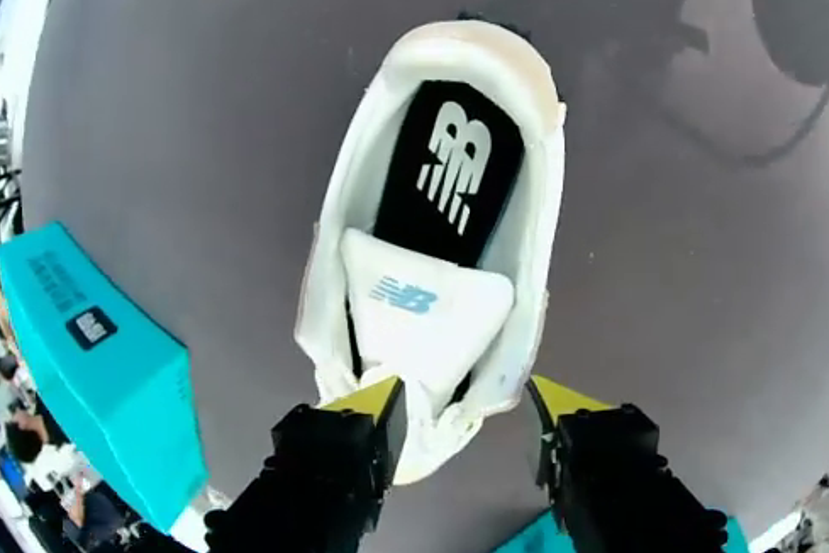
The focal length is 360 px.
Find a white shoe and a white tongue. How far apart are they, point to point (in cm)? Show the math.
White shoe: pixel (426, 275), depth ≈ 11.7 cm
White tongue: pixel (429, 314), depth ≈ 11.9 cm
Offset in the image plane ≈ 1.3 cm
Depth offset = 11.9 − 11.7 = 0.2 cm
Total distance = √(offset in the image plane² + depth offset²) = √(1.3² + 0.2²) = 1.3 cm
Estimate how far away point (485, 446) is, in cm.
26.7
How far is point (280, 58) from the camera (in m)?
0.193
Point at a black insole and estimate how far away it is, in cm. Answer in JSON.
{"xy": [456, 158], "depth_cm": 16.2}
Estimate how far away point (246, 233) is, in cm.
23.0
